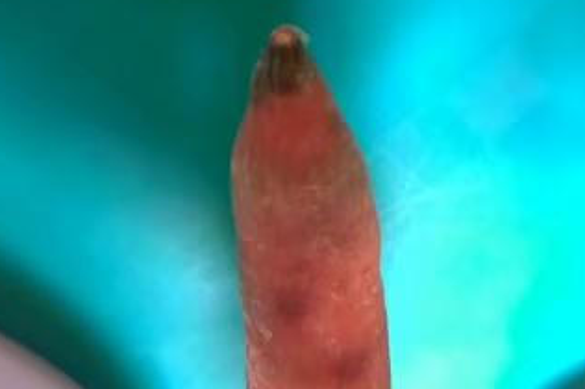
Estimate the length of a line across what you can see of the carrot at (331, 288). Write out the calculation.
True span ≈ 1.8 cm
Opposite edges: (242, 294), (381, 285)
Apparent span = √((381 − 242)² + (294 − 285)²) = 139 px
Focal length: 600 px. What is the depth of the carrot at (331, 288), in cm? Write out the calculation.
Distance from the camera = focal length × true span / apparent span = 600 × 1.8 / 139 = 7.8 cm
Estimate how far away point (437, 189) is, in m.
0.106
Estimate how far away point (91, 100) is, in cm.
9.2
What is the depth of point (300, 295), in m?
0.074
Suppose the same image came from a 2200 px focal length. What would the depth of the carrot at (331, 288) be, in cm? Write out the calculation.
Distance from the camera = focal length × true span / apparent span = 2200 × 1.8 / 139 = 28.5 cm
